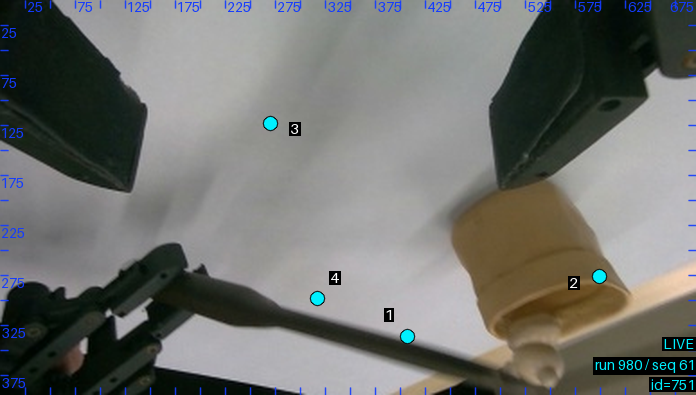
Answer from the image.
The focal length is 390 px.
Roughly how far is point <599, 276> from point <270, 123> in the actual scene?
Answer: Point <599, 276> and point <270, 123> sit about 0.188 meters from each other.
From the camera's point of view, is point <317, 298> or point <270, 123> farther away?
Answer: As for point <270, 123> and point <317, 298>, the farther away is point <317, 298>.
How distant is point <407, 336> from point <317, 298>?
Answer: Taking depth into account, point <317, 298> and point <407, 336> are 0.118 meters apart.
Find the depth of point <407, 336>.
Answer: The camera is separated from point <407, 336> by 0.406 meters.
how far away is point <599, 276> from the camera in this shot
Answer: Looking through the camera, point <599, 276> is about 0.189 meters away.
